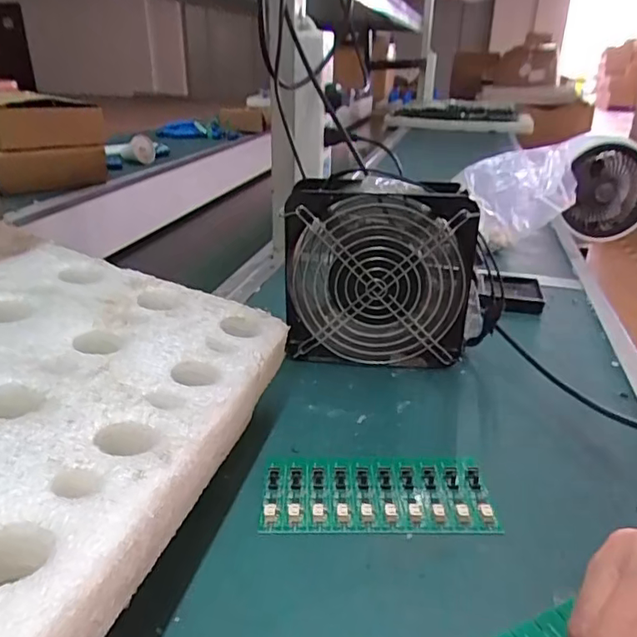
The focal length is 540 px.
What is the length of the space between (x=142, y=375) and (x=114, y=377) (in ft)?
0.045

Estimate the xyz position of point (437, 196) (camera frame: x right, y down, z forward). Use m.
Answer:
(0.090, -0.093, 0.414)

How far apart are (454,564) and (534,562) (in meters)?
0.044

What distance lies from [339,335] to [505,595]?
0.780ft

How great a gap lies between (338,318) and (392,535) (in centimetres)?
19.4

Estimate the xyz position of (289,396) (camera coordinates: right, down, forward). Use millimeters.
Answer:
(-23, 61, 425)

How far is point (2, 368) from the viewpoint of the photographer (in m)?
0.265

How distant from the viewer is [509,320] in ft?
1.828

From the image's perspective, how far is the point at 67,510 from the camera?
192mm

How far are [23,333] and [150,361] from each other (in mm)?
70

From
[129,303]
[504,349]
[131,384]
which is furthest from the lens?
[504,349]

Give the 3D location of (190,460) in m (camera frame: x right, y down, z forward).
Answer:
(-0.056, 0.063, 0.240)

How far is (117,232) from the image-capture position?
1172 mm

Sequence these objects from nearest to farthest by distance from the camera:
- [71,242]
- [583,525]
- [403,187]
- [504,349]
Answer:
1. [583,525]
2. [403,187]
3. [504,349]
4. [71,242]

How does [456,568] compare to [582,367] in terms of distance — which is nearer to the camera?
[456,568]

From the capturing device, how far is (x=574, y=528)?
1.033 ft

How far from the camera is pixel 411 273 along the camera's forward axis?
1.425 feet

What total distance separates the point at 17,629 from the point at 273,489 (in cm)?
19.4

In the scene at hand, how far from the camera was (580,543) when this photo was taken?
0.305 m

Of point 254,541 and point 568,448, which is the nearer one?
point 254,541

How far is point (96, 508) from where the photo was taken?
7.67 inches

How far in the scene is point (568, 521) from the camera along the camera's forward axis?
0.320m

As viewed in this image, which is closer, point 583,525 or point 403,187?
point 583,525
